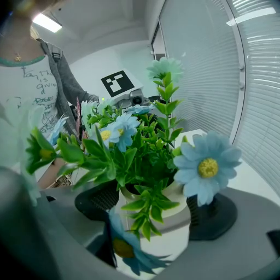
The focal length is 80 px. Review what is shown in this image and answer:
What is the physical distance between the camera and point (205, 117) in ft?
1.862

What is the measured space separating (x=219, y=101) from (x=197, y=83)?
0.286 m

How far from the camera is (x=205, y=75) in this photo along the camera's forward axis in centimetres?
40.8

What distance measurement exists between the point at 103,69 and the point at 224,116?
255.2 centimetres

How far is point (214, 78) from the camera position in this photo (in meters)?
0.343

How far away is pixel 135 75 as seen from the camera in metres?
1.761

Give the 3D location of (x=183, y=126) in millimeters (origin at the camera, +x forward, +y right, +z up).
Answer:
(1020, 596, 192)

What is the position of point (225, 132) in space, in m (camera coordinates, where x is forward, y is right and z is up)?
(0.384, 0.572, 0.049)

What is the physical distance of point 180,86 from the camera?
0.830 meters

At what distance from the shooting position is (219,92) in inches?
13.89

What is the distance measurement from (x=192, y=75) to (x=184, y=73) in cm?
15.4

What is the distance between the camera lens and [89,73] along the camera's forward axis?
1678mm

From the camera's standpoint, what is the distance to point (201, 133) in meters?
0.484

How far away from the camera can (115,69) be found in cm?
168.3

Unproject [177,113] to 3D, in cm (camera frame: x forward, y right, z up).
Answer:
(114.2, 56.1, 40.8)
